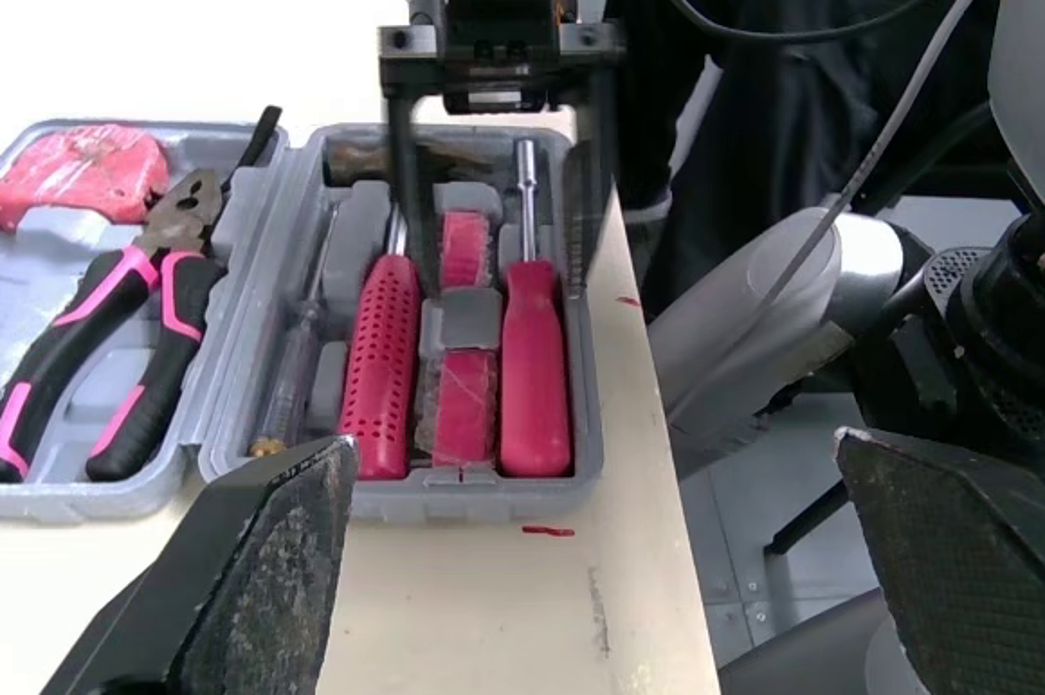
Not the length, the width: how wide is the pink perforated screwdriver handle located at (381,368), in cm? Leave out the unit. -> 2.1
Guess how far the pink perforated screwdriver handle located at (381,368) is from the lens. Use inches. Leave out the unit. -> 9.0
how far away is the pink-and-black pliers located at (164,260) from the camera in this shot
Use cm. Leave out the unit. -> 25.1
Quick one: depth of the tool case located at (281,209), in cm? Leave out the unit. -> 27.7
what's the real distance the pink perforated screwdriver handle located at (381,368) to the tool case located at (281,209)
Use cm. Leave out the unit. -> 9.4
